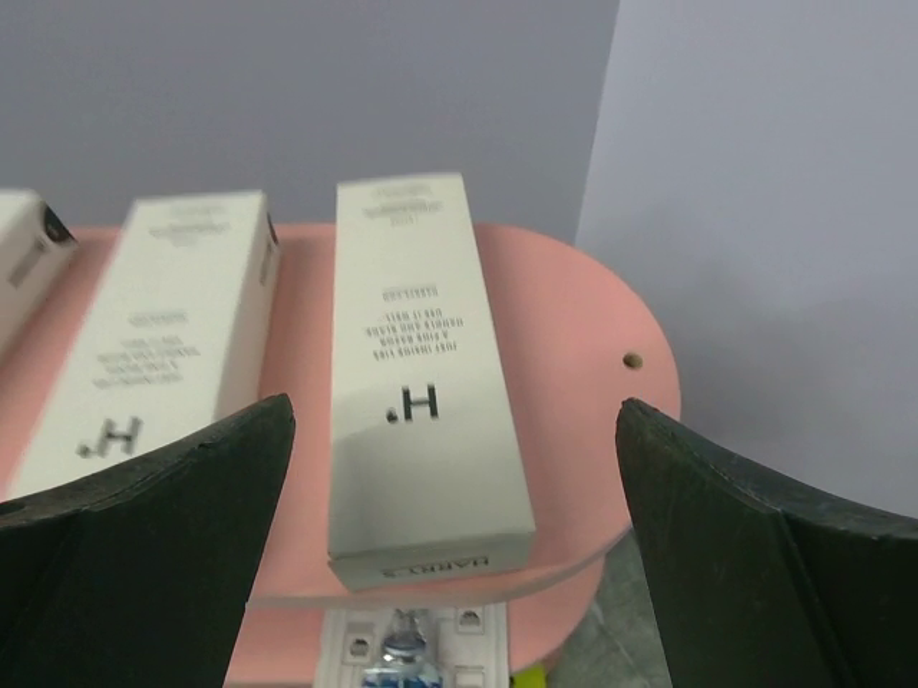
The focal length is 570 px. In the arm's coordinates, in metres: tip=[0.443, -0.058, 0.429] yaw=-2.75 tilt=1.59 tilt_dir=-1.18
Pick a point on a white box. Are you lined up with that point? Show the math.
White box: at (428, 505)
Where the gripper would land if lowered straight down: (453, 453)
Gap right in the image ≈ -0.007 m
Gap up in the image ≈ -0.015 m
Image right, in the arm's axes = (cos(yaw), sin(yaw)) = (cos(-2.75), sin(-2.75)) = (-0.924, -0.382)
Image up, in the arm's axes = (-sin(yaw), cos(yaw)) = (0.382, -0.924)
Move = gap right * image right + gap up * image up = -0.007 * (-0.924, -0.382) + (-0.015) * (0.382, -0.924) = (0.001, 0.017) m
Goal = tip + move = (0.443, -0.058) + (0.001, 0.017) = (0.444, -0.041) m
Distance to move = sqrt(0.001^2 + 0.017^2) = 0.017 m
Lined up (within 0.02 m)? 0.017 < 0.02, so yes
